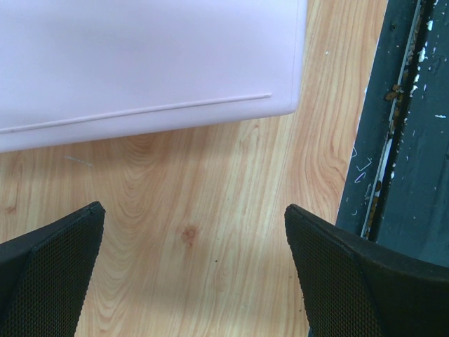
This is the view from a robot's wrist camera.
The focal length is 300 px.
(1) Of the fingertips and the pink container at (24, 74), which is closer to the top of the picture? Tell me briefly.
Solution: The pink container at (24, 74) is nearer the top of the picture than the fingertips.
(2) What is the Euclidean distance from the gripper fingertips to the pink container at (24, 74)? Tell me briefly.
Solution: approx 10.6 centimeters
